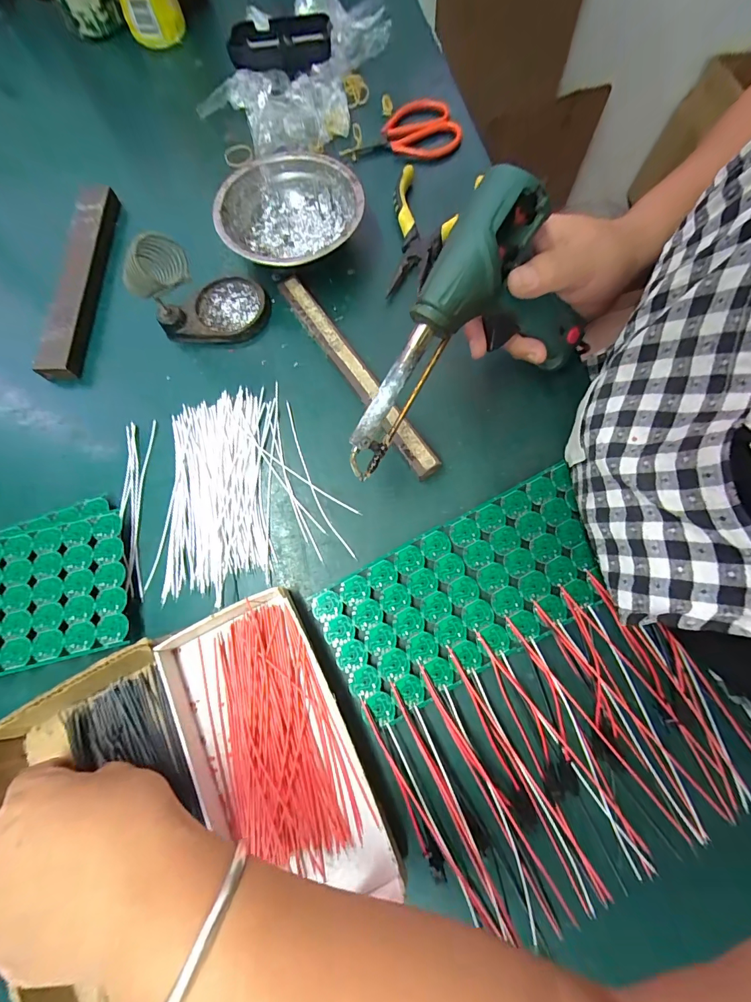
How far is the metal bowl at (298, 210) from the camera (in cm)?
35.1
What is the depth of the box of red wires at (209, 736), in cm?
24.0
